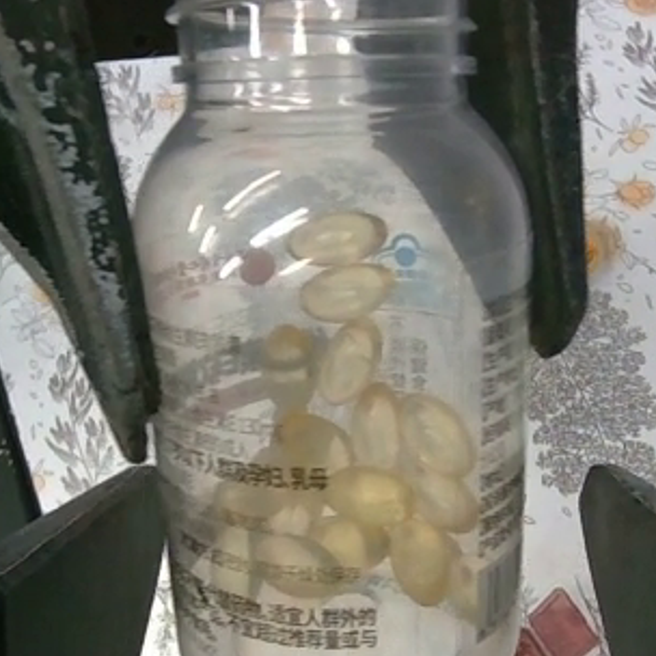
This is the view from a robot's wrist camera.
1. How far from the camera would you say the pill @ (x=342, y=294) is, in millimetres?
Estimated at 91 mm.
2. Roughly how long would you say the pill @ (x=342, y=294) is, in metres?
I make the pill @ (x=342, y=294) about 0.010 m.
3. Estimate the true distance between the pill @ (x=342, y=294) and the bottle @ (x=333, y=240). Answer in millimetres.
They're about 6 mm apart.
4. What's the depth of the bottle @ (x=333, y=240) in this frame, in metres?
Close to 0.090 m.
